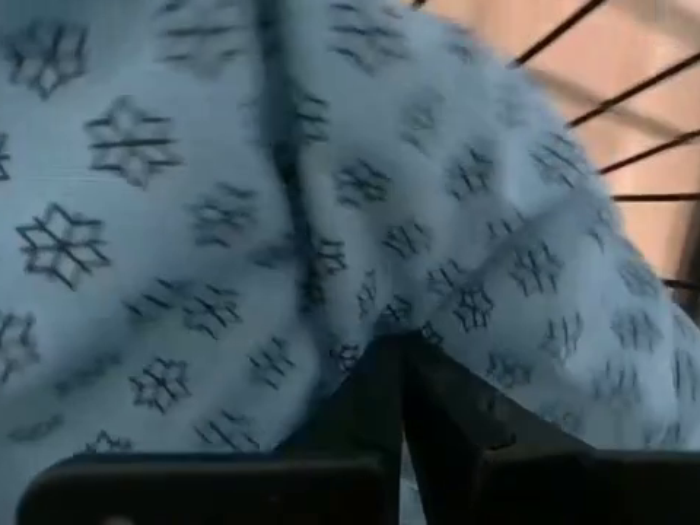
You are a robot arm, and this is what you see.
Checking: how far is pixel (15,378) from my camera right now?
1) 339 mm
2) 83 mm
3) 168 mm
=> 2)
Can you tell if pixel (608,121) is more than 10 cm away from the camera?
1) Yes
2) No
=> 1)
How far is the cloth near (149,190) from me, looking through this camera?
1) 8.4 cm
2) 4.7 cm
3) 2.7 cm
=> 1)
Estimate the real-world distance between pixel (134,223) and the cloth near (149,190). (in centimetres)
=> 0.7 cm
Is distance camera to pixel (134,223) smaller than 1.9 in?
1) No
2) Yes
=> 1)
